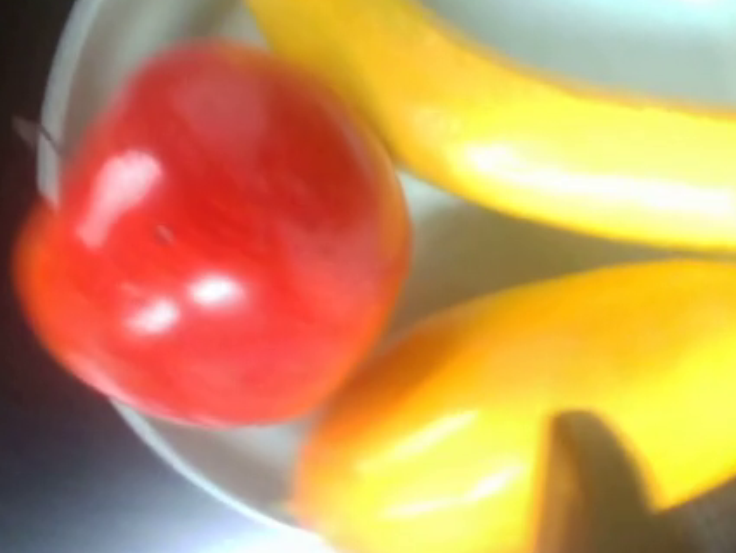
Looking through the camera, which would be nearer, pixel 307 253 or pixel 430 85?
pixel 307 253

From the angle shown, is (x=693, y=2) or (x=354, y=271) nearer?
(x=354, y=271)

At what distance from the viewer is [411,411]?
0.226 m

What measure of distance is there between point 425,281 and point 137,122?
0.099 m

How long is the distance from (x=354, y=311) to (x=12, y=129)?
0.355 ft

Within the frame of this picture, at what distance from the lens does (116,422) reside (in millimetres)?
265

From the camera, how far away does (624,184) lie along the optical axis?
25.3cm

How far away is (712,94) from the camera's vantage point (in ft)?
0.906

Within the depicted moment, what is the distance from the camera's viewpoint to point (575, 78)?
270 mm

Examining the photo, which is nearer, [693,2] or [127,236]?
[127,236]

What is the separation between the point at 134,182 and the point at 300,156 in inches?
1.26

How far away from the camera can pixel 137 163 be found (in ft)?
0.647

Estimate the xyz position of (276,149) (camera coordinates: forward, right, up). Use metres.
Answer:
(0.201, -0.018, 0.024)

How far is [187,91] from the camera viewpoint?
20.3 cm

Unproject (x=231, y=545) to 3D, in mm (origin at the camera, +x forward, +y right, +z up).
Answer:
(269, -35, -70)

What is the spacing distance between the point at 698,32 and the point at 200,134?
5.59 inches

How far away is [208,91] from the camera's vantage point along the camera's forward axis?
204 mm

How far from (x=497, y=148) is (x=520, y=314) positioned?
1.59 inches

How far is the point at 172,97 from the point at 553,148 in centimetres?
9.4

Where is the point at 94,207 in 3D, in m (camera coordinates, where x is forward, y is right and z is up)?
(0.199, -0.052, 0.013)

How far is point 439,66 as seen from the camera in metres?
0.248
